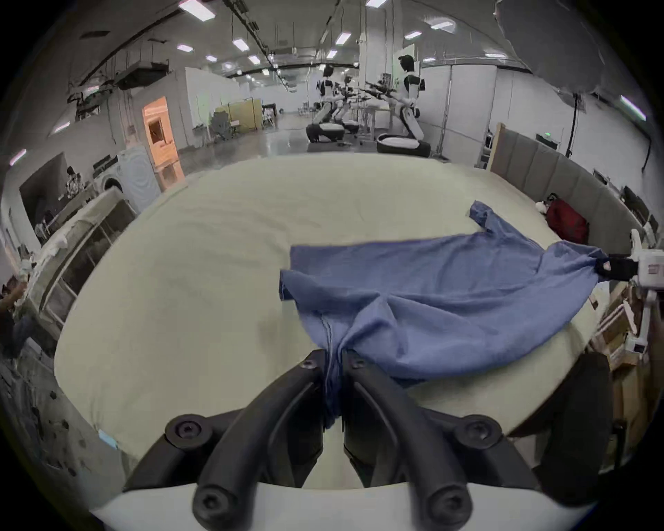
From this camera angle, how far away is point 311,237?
15.31 inches

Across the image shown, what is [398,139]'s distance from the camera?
2.117 m

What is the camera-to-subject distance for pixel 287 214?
0.453 m

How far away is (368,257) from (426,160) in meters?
0.962

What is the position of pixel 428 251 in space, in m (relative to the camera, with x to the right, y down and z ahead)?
(0.178, -0.028, 0.335)

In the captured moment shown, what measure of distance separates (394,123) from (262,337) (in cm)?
525.4

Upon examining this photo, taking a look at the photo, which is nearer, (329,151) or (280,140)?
(329,151)

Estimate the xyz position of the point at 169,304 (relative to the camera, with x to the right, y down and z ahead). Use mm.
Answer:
(-284, 67, 262)

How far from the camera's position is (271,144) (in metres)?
3.548

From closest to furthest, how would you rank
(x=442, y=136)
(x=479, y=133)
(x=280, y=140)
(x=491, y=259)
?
1. (x=491, y=259)
2. (x=479, y=133)
3. (x=442, y=136)
4. (x=280, y=140)

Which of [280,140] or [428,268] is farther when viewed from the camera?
[280,140]

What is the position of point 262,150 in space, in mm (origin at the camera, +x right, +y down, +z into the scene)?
(-1333, -2201, 3180)

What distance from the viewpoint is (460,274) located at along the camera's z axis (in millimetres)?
293

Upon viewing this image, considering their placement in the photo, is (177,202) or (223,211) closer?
(223,211)

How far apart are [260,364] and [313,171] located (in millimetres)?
682

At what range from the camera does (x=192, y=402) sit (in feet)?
0.532

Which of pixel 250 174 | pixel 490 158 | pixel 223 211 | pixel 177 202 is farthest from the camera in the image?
pixel 490 158

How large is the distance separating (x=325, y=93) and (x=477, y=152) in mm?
2657

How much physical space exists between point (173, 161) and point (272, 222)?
20.694 feet

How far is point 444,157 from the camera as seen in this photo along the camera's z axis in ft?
8.930

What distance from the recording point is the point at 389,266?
12.30 inches

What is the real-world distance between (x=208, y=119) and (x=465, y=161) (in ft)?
24.096

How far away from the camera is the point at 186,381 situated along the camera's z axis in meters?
0.181
